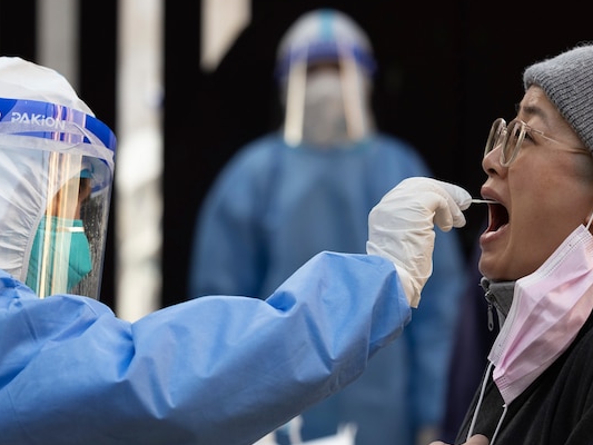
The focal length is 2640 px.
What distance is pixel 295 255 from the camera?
8812 millimetres

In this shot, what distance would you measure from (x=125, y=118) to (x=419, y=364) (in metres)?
7.40

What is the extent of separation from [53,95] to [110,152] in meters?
0.20

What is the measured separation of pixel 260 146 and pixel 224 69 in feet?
1.02

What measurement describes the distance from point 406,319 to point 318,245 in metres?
5.20

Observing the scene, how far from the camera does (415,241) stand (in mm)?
3718

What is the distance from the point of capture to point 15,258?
12.5 ft

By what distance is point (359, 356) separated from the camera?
11.5 ft

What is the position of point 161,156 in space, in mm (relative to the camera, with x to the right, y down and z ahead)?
(-474, -233, 9278)

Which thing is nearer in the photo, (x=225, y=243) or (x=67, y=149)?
(x=67, y=149)

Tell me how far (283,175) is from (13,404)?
5.77 meters

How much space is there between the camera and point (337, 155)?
9.05m

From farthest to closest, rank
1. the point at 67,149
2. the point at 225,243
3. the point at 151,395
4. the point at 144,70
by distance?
1. the point at 144,70
2. the point at 225,243
3. the point at 67,149
4. the point at 151,395

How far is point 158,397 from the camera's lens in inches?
130

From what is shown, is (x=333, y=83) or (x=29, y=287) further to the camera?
(x=333, y=83)

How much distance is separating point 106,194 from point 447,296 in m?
4.56

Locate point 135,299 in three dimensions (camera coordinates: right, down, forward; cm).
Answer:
(-80, 38, 1311)

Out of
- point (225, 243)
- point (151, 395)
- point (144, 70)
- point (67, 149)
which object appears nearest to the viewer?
point (151, 395)

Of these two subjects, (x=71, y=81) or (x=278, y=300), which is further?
(x=71, y=81)

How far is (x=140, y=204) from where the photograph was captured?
12307mm

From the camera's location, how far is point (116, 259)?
30.3 ft

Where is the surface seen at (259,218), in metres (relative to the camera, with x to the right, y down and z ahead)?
(-0.13, -0.01, 9.00)

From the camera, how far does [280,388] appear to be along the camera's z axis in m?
3.37
